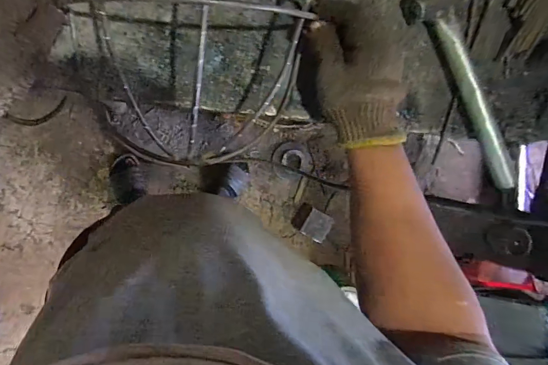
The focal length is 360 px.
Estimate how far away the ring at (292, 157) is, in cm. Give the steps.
Opposite edges: (271, 159), (312, 159)
Actual size ~ 14.7 cm
Apparent size = 312 - 271 = 41 px
Depth = focal length * actual size / apparent size = 360 * 14.7 / 41 = 129.1 cm
